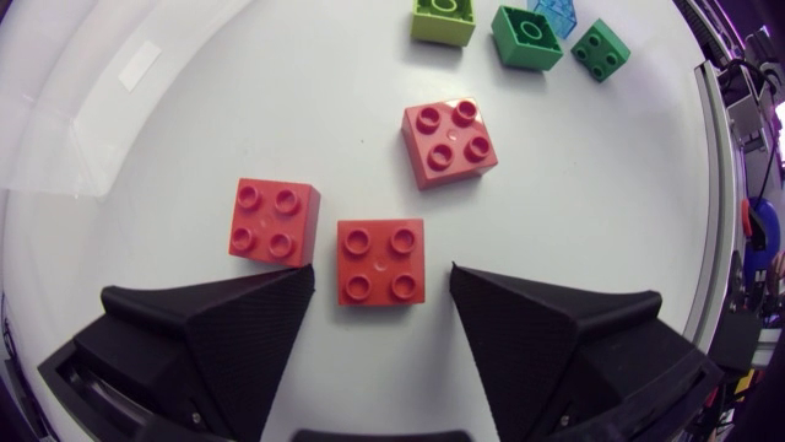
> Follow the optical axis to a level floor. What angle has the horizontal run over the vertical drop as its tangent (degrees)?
6 degrees
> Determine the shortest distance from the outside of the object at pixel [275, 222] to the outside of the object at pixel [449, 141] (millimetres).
39 millimetres
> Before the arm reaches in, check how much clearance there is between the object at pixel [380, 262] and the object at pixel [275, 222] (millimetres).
11 millimetres
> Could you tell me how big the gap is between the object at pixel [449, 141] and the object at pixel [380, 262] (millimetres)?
13 millimetres
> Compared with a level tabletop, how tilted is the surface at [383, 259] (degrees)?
3 degrees
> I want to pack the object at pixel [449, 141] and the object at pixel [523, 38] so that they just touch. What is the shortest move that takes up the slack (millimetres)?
42 millimetres
